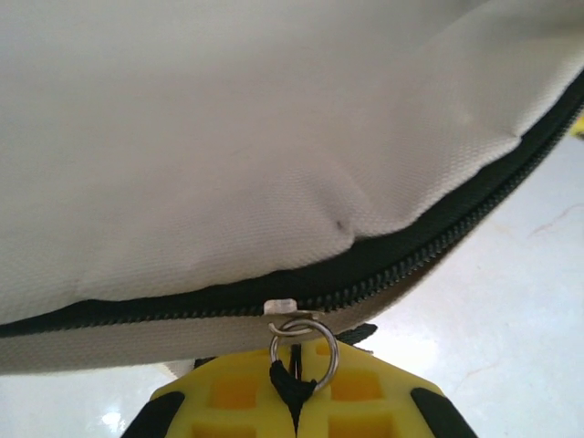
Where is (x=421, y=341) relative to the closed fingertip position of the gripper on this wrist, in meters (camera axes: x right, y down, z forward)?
(0.068, 0.033, 0.101)

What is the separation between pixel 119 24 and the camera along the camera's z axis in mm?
163

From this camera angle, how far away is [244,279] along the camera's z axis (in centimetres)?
7.6

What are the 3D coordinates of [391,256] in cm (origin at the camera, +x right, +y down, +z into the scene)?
(2.1, 0.9, 7.7)

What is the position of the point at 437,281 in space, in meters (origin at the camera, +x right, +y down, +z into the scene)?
(0.079, 0.035, 0.196)

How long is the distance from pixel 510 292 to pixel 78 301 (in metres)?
0.217

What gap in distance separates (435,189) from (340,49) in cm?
12.5

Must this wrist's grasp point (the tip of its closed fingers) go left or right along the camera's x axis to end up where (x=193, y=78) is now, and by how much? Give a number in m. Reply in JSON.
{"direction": "left", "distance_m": 0.049}

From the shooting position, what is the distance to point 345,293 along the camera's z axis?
0.241 feet

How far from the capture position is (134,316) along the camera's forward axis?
7.3cm

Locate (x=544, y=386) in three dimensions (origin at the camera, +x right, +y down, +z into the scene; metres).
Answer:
(0.149, 0.101, 0.211)

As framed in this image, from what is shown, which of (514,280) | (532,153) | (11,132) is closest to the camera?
(532,153)

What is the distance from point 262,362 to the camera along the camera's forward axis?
0.245ft

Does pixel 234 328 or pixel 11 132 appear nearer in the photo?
pixel 234 328

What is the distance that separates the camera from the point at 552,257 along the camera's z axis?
211mm

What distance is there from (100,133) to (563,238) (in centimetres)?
25.6

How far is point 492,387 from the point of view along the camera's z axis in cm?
20.4

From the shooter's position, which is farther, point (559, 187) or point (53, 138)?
point (559, 187)

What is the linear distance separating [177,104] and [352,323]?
13.3 centimetres

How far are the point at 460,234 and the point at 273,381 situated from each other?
0.170 ft

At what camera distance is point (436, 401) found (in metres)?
0.060

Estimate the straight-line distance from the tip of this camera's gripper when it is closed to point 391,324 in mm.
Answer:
112

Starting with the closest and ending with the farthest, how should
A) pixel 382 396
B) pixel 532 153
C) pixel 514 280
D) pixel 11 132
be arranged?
1. pixel 382 396
2. pixel 532 153
3. pixel 11 132
4. pixel 514 280

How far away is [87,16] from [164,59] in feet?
0.120

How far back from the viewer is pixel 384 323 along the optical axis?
0.190 metres

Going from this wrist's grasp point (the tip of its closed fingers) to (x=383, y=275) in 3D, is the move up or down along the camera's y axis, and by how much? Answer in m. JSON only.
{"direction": "up", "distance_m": 0.023}

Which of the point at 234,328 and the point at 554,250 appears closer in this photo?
the point at 234,328
